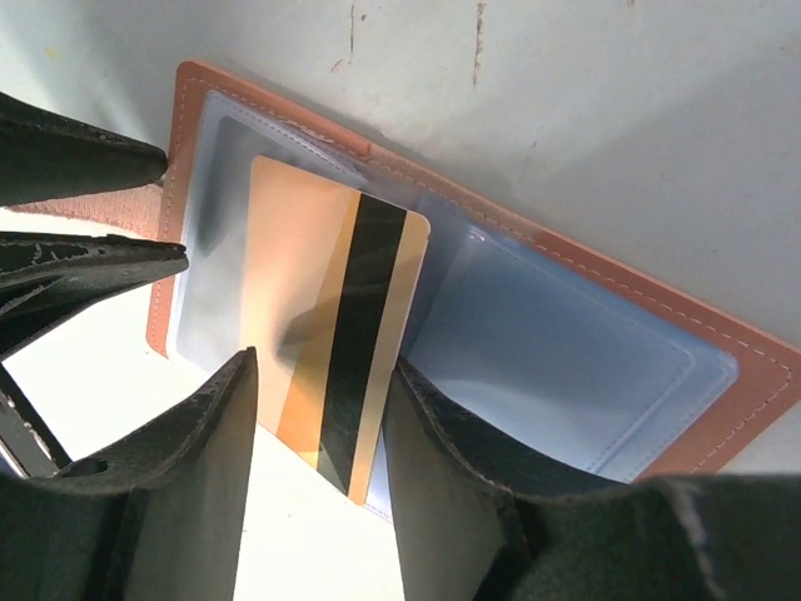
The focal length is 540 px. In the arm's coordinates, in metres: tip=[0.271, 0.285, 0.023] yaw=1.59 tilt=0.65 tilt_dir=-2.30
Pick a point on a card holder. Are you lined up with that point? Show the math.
Card holder: pixel (633, 382)
Going straight down, the gripper lands at: (317, 361)
Offset right in the picture ~ 0.075 m
Offset up in the picture ~ 0.012 m (as if seen from straight overhead; perspective puts the point's pixel below the landing spot)
Picture right, in the arm's axes = (cos(yaw), sin(yaw)) = (cos(1.59), sin(1.59)) = (-0.019, 1.000)
Picture up, in the arm's axes = (-sin(yaw), cos(yaw)) = (-1.000, -0.019)
Move = offset right * picture right + offset up * picture up = 0.075 * (-0.019, 1.000) + 0.012 * (-1.000, -0.019) = (-0.013, 0.075) m
New position = tip + move = (0.271, 0.285) + (-0.013, 0.075) = (0.258, 0.360) m
Distance to move = sqrt((-0.013)**2 + 0.075**2) = 0.076 m
Lined up (within 0.02 m)? 0.076 >= 0.02, so no
